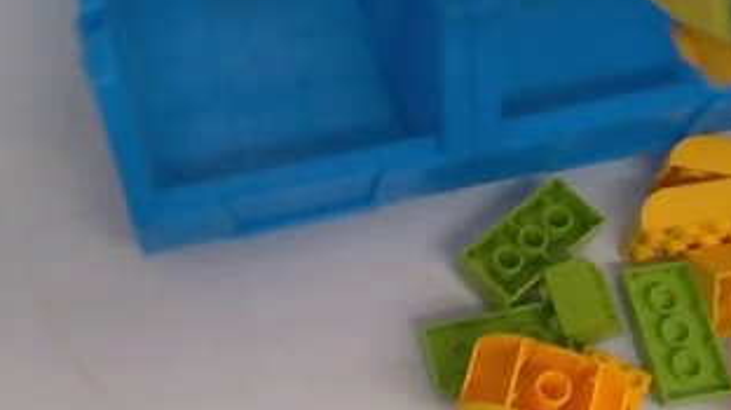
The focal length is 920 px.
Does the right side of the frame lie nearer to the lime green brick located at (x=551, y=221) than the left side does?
yes

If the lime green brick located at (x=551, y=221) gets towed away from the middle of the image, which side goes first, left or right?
right

